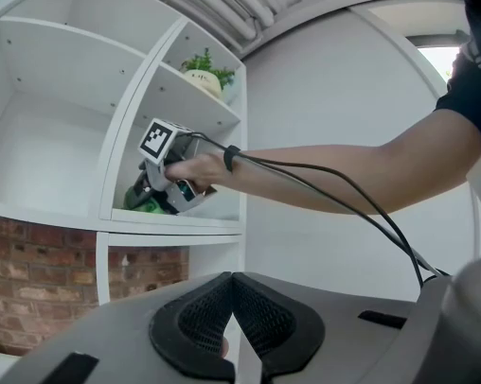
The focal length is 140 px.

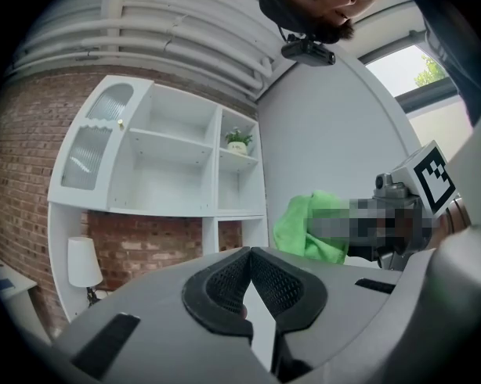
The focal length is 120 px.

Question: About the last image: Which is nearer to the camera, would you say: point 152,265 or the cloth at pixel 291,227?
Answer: The cloth at pixel 291,227

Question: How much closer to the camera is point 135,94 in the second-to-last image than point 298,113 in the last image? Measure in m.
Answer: 0.648 metres

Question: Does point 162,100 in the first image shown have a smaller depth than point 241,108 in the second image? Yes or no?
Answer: Yes

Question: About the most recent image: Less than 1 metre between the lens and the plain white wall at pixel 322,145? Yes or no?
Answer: Yes

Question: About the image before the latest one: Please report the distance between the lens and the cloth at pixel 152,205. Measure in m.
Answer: 0.250 metres

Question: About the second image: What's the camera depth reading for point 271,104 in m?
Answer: 1.100 metres

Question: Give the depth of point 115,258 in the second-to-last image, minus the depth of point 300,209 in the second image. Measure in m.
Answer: 0.168 metres

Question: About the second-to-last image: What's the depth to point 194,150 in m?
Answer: 0.275 metres

